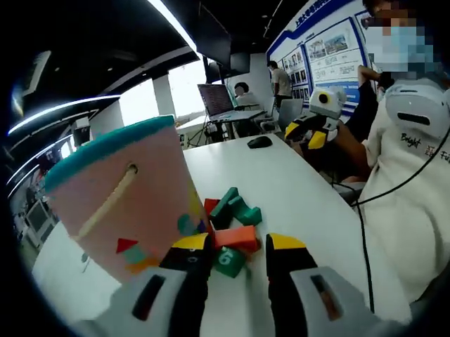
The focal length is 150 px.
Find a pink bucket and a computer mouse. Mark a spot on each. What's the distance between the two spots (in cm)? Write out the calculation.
Pink bucket: pixel (124, 198), depth ≈ 8.1 cm
Computer mouse: pixel (261, 142), depth ≈ 57.5 cm
Offset across the image ≈ 22.6 cm
Depth offset = 57.5 - 8.1 = 49.4 cm
Total distance = √(offset across the image² + depth offset²) = √(22.6² + 49.4²) = 54.3 cm
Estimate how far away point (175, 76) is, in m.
3.705
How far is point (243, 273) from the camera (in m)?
0.163
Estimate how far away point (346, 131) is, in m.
0.309
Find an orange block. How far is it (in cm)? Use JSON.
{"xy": [241, 238], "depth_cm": 18.6}
